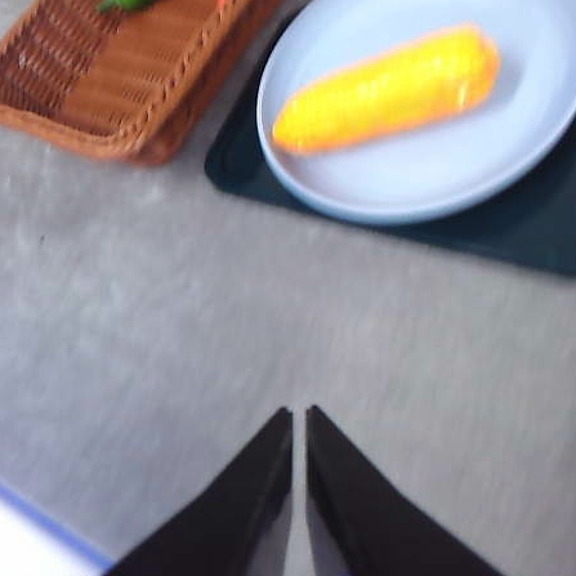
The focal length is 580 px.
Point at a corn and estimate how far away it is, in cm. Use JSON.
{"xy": [428, 80], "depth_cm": 31.9}
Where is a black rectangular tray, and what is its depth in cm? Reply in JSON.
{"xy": [565, 220], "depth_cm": 30.7}
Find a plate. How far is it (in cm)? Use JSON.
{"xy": [433, 170], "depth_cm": 34.1}
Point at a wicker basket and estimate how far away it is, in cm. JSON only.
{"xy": [115, 85], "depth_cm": 49.5}
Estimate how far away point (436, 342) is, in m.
0.307
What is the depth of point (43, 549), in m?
0.337
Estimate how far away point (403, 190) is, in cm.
34.3
